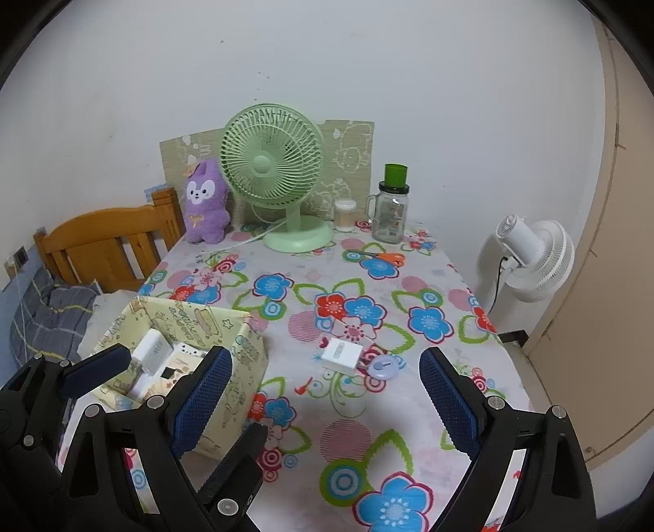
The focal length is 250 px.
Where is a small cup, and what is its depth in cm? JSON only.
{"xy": [344, 215], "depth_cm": 61.7}
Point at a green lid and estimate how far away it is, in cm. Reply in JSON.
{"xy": [395, 176], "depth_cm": 50.2}
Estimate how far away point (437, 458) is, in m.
0.212
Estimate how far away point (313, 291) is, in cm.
45.2
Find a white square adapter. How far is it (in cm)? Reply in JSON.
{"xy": [341, 355], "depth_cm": 31.2}
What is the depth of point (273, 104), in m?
0.349
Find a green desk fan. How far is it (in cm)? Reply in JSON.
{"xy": [274, 171], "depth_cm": 41.3}
